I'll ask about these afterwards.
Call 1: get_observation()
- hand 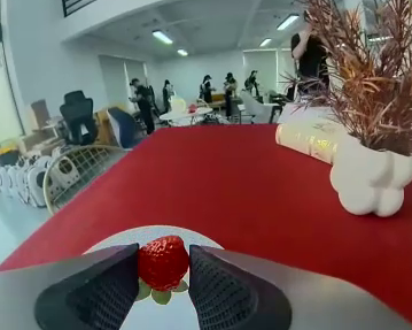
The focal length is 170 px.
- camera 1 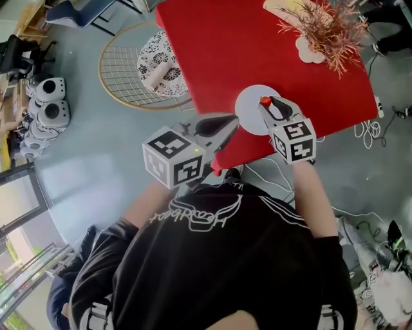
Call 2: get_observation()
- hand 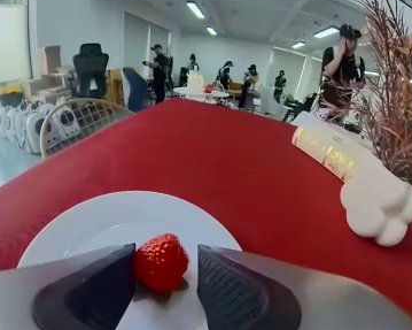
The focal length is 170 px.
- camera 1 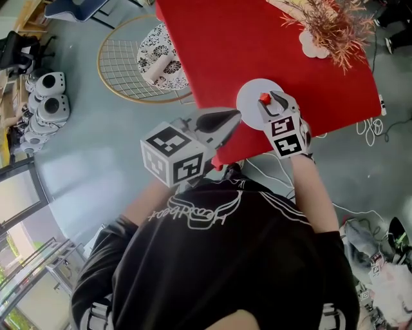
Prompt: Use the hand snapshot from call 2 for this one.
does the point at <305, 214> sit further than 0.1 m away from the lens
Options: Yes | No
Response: Yes

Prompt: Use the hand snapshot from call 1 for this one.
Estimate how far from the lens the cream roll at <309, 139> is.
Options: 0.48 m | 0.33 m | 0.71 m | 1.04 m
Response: 0.33 m

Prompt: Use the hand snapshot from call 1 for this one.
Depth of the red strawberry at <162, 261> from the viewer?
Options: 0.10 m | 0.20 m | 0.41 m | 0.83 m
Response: 0.10 m

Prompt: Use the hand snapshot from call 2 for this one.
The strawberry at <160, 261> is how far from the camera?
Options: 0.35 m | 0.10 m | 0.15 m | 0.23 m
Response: 0.10 m

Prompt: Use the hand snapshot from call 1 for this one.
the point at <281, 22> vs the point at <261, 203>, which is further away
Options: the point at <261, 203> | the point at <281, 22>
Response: the point at <281, 22>

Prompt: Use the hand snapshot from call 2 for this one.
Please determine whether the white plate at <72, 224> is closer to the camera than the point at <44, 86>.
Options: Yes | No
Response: Yes

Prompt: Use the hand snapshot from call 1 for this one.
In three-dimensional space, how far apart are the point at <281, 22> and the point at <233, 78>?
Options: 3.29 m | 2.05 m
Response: 2.05 m

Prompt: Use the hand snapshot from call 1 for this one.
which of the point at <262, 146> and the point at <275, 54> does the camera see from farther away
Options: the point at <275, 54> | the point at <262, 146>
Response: the point at <275, 54>

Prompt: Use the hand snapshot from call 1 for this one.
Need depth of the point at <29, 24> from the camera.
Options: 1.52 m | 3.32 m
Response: 1.52 m

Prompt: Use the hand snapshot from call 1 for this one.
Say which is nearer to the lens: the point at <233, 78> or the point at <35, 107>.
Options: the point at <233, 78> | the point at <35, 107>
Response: the point at <35, 107>

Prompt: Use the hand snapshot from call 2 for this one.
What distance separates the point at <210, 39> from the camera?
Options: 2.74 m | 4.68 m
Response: 4.68 m

